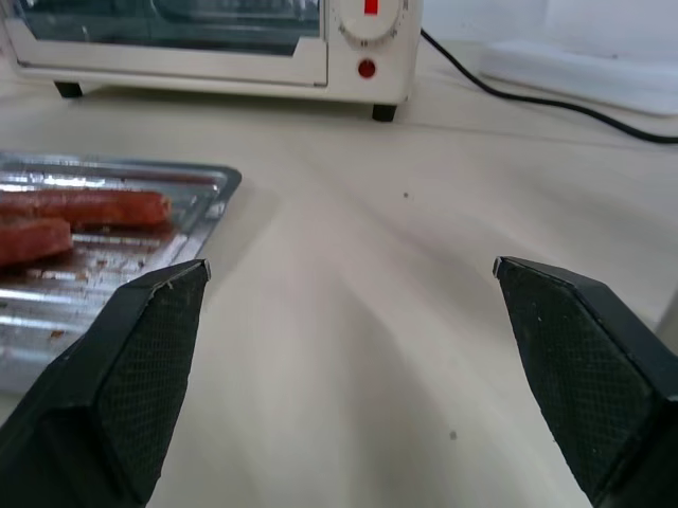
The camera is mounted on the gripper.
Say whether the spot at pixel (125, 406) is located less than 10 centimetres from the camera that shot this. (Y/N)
Y
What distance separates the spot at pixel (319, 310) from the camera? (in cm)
approximately 16.5 centimetres
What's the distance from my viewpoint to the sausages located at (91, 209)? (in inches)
approximately 7.4 inches
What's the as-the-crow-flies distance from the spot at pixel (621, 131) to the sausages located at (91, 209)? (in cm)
approximately 37.1 centimetres
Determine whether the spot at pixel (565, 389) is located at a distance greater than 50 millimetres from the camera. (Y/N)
Y
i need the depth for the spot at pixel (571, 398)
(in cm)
approximately 7.2 centimetres
